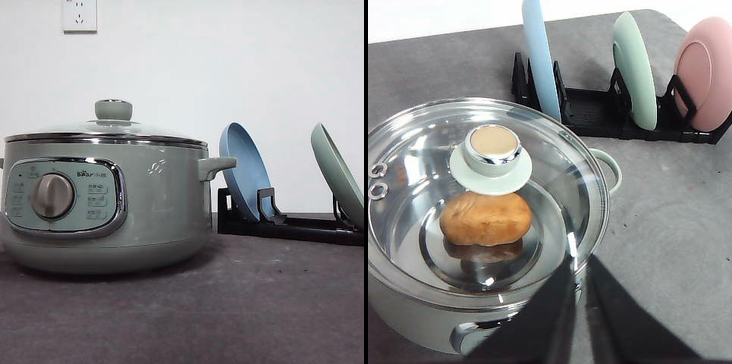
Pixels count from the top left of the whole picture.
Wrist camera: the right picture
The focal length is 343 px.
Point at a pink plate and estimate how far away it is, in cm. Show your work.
Location: (708, 72)
Edge pixels: (707, 17), (707, 131)
Apparent size = 131 - 17 = 114 px
True size ≈ 19.4 cm
Distance = focal length * true size / apparent size = 343 * 19.4 / 114 = 58.4 cm
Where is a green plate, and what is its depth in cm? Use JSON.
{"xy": [635, 69], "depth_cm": 54.1}
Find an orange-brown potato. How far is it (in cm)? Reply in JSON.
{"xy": [484, 218], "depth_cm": 35.4}
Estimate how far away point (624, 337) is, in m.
0.068
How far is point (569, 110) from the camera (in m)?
0.637
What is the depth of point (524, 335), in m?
0.066
